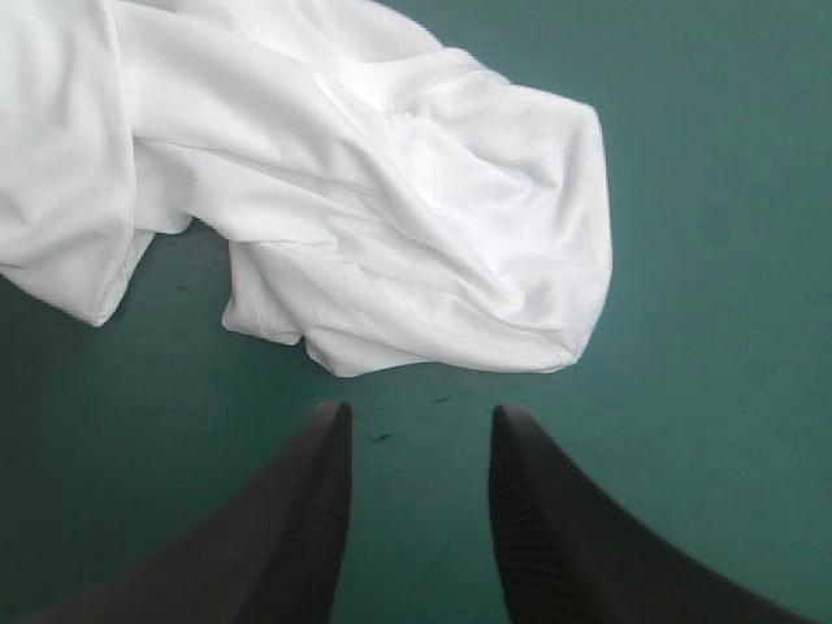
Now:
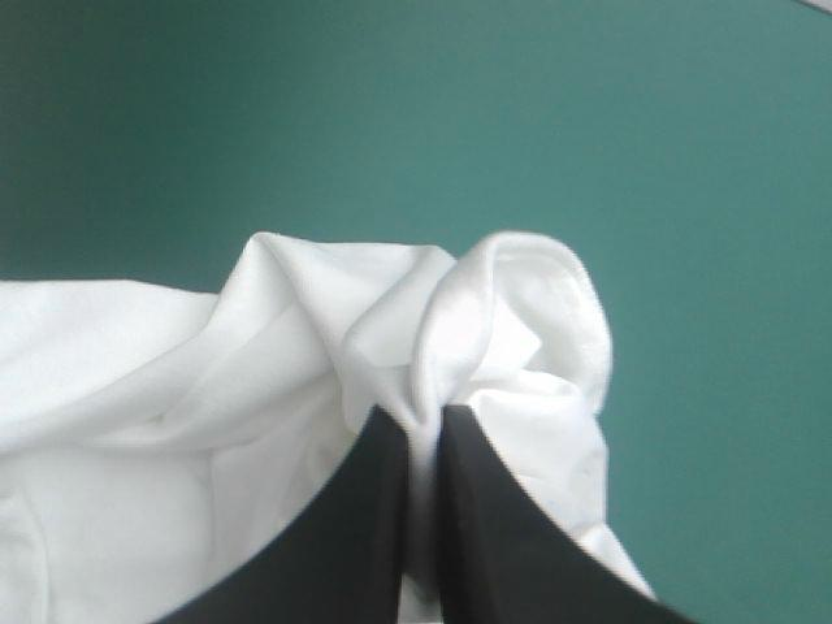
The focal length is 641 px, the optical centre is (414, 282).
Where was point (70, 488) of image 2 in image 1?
out of view
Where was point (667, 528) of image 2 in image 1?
out of view
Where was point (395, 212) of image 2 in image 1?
out of view
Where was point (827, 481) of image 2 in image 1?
out of view
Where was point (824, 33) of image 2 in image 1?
out of view
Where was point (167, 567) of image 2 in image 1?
out of view
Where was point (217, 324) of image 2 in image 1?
out of view
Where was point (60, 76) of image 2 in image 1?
out of view
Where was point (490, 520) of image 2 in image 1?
on the gripper
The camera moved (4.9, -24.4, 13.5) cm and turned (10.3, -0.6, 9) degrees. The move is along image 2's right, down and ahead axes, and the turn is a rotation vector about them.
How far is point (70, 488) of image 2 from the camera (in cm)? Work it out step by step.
Same point in image 1: out of view, so can't triangulate
Depth by eye ≈ 18.9 cm
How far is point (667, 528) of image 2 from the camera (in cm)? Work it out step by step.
Same point in image 1: out of view, so can't triangulate
Depth by eye ≈ 22.2 cm
